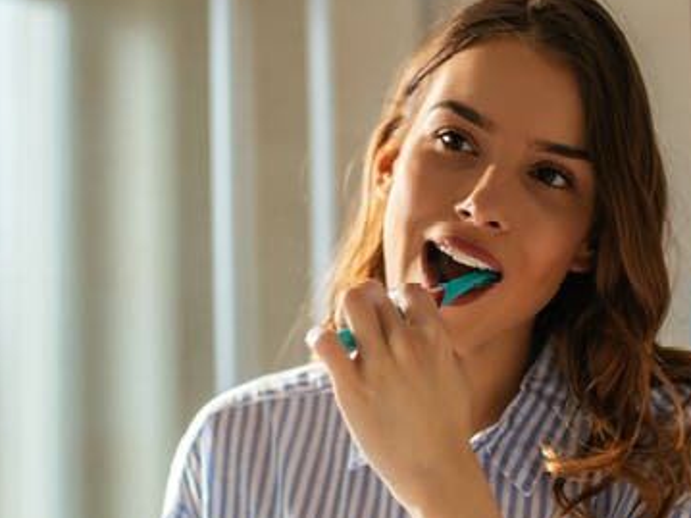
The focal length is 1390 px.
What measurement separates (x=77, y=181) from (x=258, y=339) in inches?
9.0

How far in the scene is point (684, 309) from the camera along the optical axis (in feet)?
2.02

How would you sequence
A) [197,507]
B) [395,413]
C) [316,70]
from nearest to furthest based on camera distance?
1. [395,413]
2. [197,507]
3. [316,70]

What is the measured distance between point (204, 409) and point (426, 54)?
23cm

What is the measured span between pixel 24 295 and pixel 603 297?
494 mm

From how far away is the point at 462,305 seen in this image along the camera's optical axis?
58 cm

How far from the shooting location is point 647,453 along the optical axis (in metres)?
0.58

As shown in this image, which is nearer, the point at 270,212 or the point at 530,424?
the point at 530,424

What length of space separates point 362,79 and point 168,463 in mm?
233

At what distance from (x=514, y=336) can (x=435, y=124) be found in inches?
3.9

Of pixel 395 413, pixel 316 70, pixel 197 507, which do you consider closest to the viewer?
pixel 395 413

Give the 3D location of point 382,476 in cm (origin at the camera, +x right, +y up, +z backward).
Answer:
(1, -9, -56)

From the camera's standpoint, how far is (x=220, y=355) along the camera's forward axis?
0.83 metres

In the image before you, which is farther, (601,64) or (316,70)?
(316,70)

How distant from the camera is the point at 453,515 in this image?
1.79 ft

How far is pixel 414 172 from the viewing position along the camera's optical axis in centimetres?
60

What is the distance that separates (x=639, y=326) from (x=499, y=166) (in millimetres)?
105

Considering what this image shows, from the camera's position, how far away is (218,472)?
27.4 inches

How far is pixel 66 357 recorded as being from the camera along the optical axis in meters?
0.96

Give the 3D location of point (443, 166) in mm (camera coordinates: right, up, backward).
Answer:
(41, 39, -585)

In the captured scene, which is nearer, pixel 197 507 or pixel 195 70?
pixel 197 507

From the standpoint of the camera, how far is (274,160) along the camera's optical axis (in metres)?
0.88

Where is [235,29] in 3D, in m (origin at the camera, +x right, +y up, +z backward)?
(-0.08, 0.16, -0.98)
